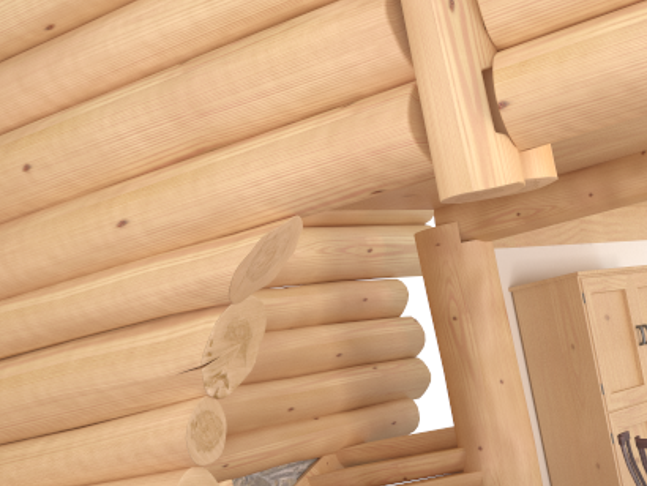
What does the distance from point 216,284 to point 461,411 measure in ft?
11.3

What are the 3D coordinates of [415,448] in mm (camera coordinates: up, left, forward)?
(-1543, -692, 10394)

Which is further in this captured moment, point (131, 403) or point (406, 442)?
point (406, 442)

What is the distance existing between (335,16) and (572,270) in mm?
5658

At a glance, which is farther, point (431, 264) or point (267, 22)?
point (431, 264)

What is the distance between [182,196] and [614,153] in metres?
3.31

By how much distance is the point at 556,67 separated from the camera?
595 centimetres

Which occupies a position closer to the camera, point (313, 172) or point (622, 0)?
point (622, 0)

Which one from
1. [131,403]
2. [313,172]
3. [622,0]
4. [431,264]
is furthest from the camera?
[431,264]

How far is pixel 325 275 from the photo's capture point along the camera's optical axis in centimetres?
1097

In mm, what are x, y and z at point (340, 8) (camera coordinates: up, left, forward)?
(1076, -82, 6628)

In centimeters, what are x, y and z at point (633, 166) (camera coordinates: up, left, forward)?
(51, -206, 932)

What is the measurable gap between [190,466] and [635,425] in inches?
181

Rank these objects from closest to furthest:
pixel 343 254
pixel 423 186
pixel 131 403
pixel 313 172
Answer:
pixel 313 172
pixel 131 403
pixel 423 186
pixel 343 254

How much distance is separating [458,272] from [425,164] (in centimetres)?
372

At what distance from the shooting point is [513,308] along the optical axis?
10.8m

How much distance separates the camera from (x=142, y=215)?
734 centimetres

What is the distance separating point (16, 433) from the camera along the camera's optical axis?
8.16 meters

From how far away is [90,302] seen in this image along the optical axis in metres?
7.61

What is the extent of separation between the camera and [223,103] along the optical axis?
23.1 ft

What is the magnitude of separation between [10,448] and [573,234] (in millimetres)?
5558

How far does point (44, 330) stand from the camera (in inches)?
310

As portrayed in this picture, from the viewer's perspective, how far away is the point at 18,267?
791 centimetres
